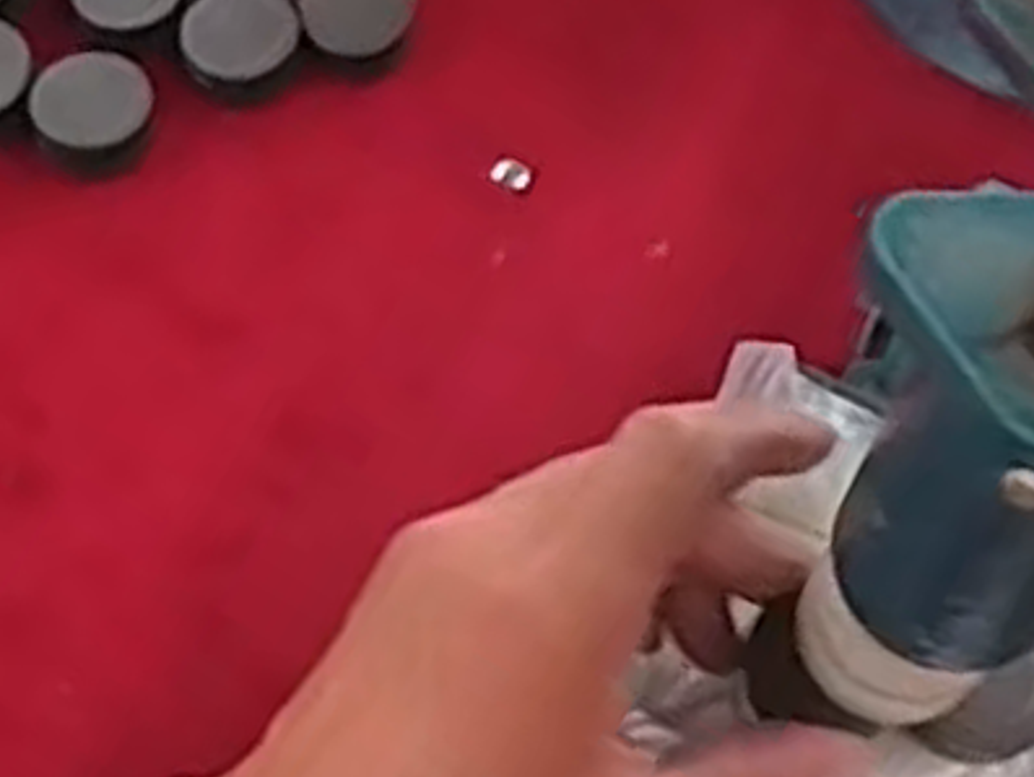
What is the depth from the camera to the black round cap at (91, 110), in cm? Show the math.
Edge pixels: (25, 106), (155, 106)
Physical size across the view ≈ 3.6 cm
Size in the image = 155 − 25 = 130 px
Focal length ≈ 1800 px
Depth = focal length × physical size ÷ size in the image = 1800 × 3.6 ÷ 130 = 49.8 cm
